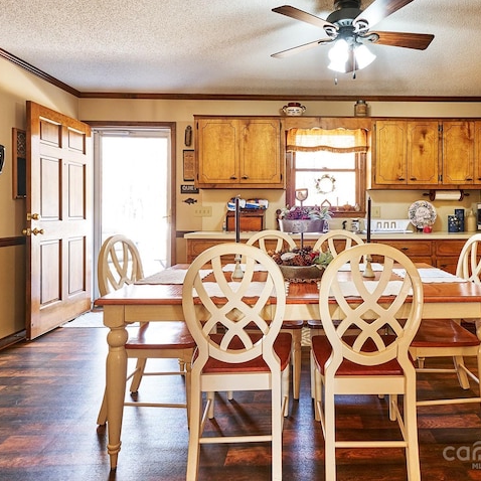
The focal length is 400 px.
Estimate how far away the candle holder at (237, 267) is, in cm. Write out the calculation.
Endpoints: (240, 254), (236, 280)
True span ≈ 13.0 cm
Span in pixels = sqrt((240 - 236)^2 + (280 - 254)^2) = 26 px
Depth = focal length * true span / span in pixels = 400 * 13.0 / 26 = 200.0 cm
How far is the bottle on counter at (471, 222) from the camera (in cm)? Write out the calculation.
Endpoints: (471, 208), (471, 232)
True span ≈ 27.7 cm
Span in pixels = 232 - 208 = 24 px
Depth = focal length * true span / span in pixels = 400 * 27.7 / 24 = 461.7 cm
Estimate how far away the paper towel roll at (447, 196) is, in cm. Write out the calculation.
Endpoints: (430, 195), (464, 195)
True span ≈ 39.4 cm
Span in pixels = 464 - 430 = 34 px
Depth = focal length * true span / span in pixels = 400 * 39.4 / 34 = 463.5 cm
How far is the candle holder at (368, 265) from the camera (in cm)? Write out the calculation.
Endpoints: (366, 255), (370, 279)
True span ≈ 13.3 cm
Span in pixels = sqrt((370 - 366)^2 + (279 - 255)^2) = 24 px
Depth = focal length * true span / span in pixels = 400 * 13.3 / 24 = 221.7 cm
